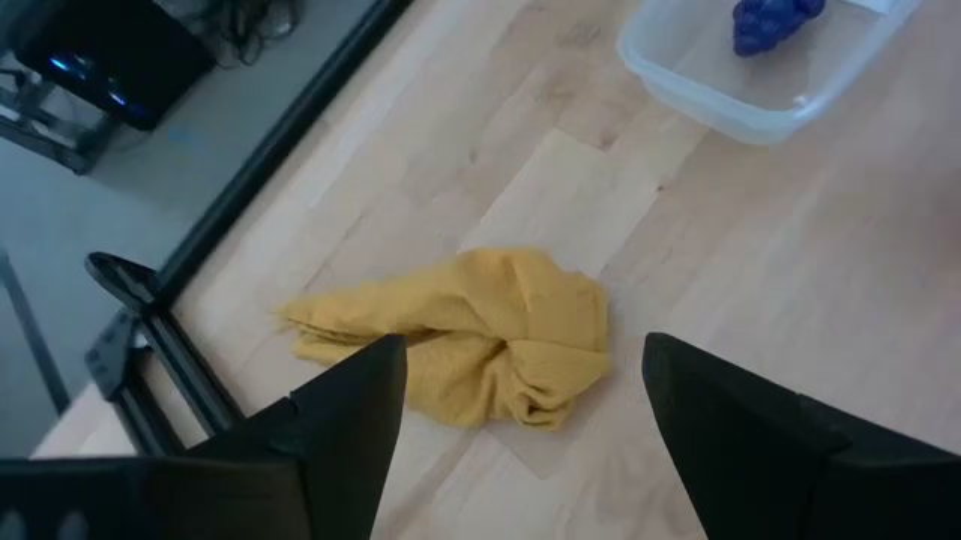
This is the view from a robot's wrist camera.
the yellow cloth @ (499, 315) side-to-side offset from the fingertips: 0.1in left
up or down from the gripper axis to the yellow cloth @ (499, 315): down
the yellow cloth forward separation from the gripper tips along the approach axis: 5.3in
